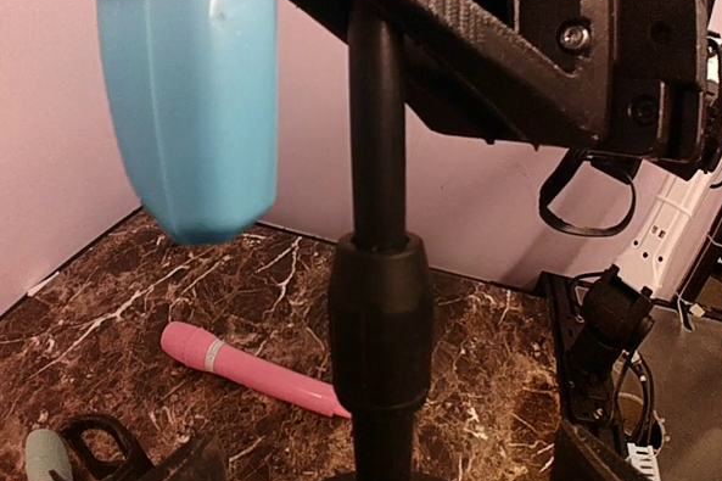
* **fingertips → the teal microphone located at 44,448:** 35 cm
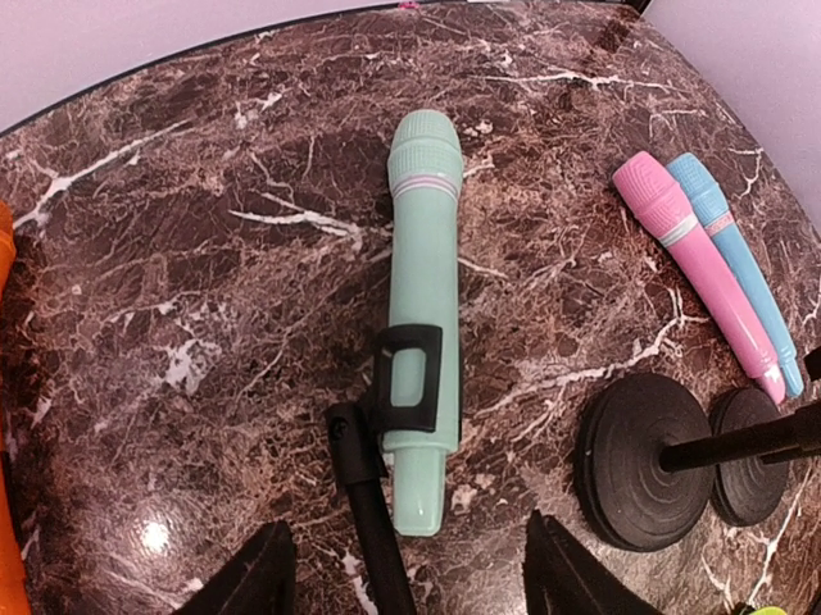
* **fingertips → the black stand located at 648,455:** 19 cm
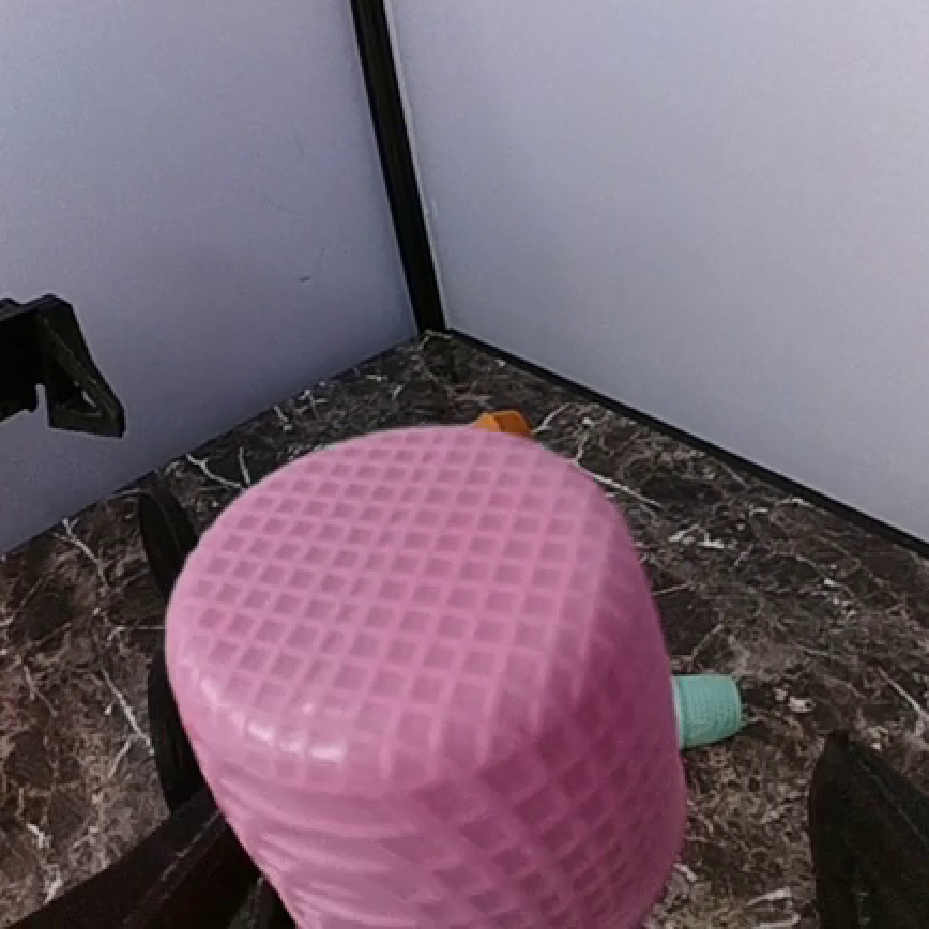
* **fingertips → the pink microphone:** 6 cm
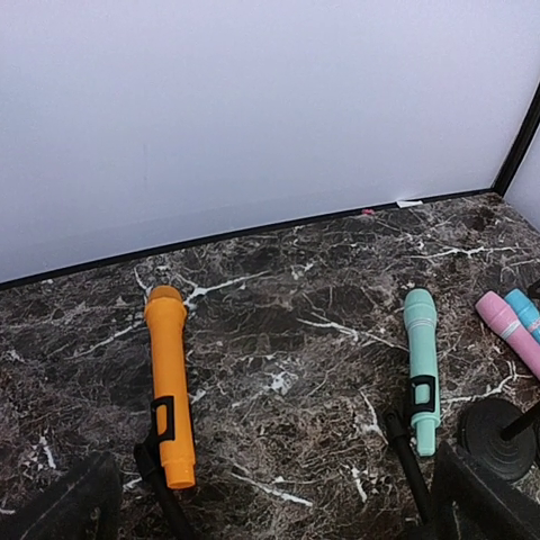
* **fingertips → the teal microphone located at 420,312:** 42 cm
